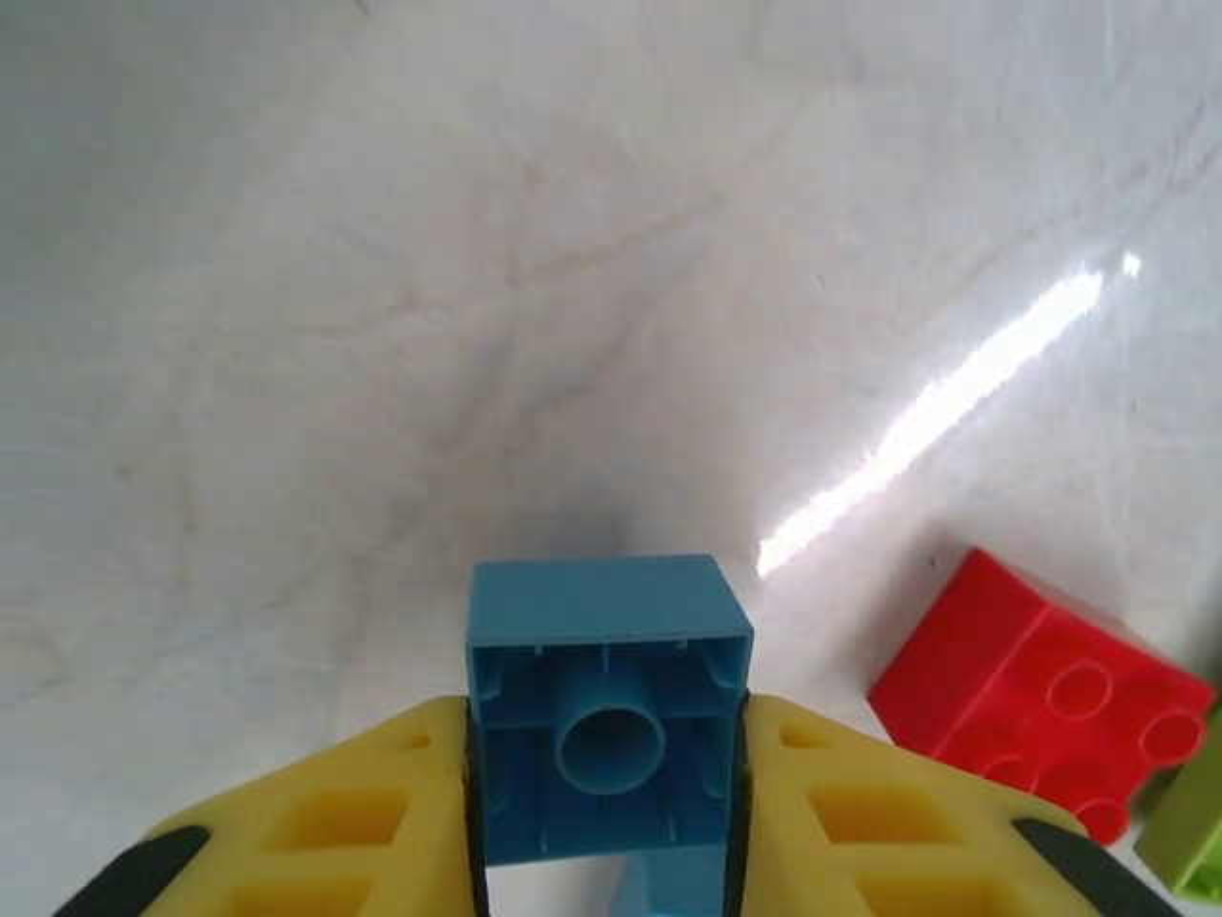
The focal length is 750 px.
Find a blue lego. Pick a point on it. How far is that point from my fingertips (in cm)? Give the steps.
Where the fingertips would meet: at (606, 744), depth ≈ 9.3 cm
Blue lego: at (604, 663), depth ≈ 8.3 cm
Forward = object depth − fingertip depth = 8.3 − 9.3 = -1.0 cm
Right of the fingertips ≈ 0.0 cm
Down from the fingertips ≈ -1.3 cm
Distance = √(forward² + right² + down²) = √((-1.0)² + 0.0² + (-1.3)²) = 1.6 cm
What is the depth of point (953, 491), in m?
0.11
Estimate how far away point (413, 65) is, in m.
0.10
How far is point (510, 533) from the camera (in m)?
0.11
